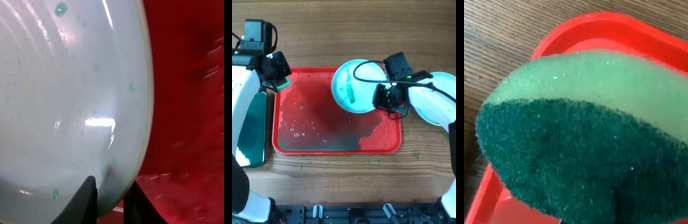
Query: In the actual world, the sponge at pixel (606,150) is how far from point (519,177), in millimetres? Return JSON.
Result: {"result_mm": 22}
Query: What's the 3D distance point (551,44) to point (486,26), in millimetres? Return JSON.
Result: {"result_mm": 44}
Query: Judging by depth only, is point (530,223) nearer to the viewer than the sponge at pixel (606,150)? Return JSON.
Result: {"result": false}
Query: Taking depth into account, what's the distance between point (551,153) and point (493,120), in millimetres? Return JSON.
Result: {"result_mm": 15}
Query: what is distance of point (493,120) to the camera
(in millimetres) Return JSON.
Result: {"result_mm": 78}
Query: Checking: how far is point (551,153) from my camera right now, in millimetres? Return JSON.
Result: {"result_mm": 74}
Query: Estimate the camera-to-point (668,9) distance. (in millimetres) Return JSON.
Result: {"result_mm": 232}
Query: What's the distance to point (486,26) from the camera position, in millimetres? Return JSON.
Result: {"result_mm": 222}
